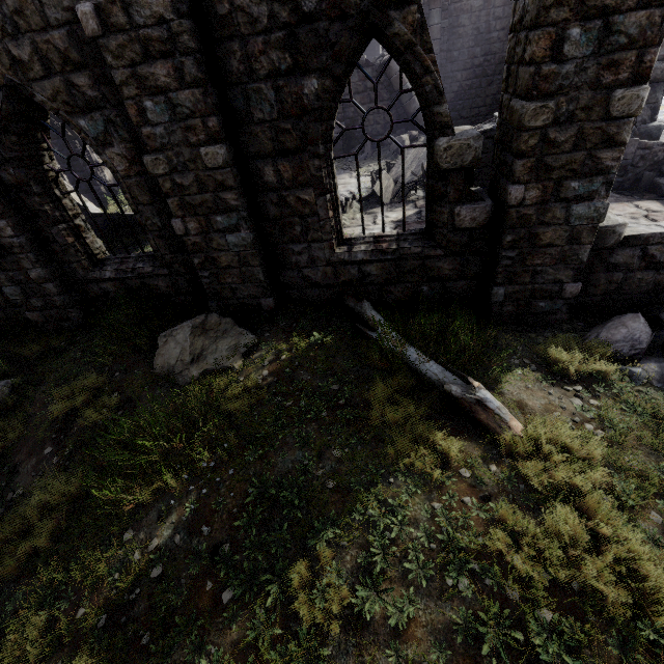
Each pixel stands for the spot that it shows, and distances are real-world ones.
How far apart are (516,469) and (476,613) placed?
1502 millimetres

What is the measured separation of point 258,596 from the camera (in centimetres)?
313

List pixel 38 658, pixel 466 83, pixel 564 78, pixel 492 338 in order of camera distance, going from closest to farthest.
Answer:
pixel 38 658
pixel 564 78
pixel 492 338
pixel 466 83

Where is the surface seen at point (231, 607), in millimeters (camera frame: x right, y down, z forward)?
(-920, 2531, 3051)

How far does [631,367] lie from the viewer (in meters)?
4.86

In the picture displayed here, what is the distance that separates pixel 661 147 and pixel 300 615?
12626 mm

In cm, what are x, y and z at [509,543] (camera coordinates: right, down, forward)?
(162, 193, 303)

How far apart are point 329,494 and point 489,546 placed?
161cm

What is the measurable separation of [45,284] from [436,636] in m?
8.84

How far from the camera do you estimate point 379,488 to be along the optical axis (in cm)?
364

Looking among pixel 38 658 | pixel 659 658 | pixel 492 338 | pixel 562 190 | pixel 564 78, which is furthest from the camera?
pixel 492 338

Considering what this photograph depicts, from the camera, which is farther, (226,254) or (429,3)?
(429,3)

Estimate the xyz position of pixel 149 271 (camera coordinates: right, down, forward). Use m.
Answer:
(-3.75, -1.25, 6.84)

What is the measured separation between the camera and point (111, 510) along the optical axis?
3.76 m

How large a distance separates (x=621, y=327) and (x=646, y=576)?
3.87 m

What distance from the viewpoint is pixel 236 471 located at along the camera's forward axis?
4188 millimetres

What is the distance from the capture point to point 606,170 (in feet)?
14.6

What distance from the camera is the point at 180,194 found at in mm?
5375

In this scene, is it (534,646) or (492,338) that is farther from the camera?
(492,338)

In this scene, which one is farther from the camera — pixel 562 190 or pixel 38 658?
pixel 562 190

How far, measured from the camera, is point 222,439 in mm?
4594

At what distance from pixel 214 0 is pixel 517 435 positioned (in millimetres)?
6425

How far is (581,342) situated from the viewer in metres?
5.55
